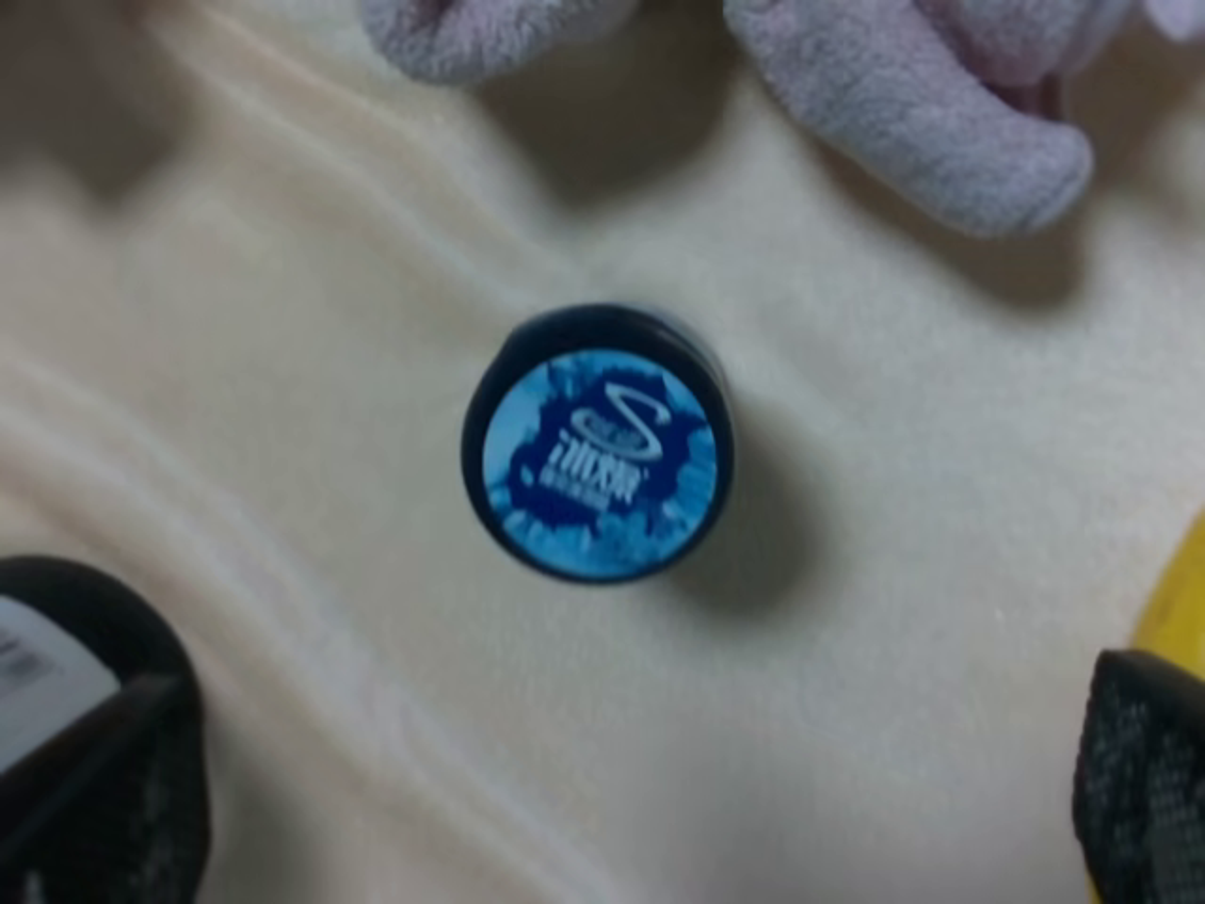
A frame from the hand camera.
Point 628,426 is 0.09 metres above the tabletop.
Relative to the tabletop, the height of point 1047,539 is 0.00 metres.
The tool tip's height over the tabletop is 0.16 metres.
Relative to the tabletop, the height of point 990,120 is 0.06 metres.
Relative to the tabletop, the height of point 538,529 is 0.08 metres.
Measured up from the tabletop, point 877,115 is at 0.06 metres.
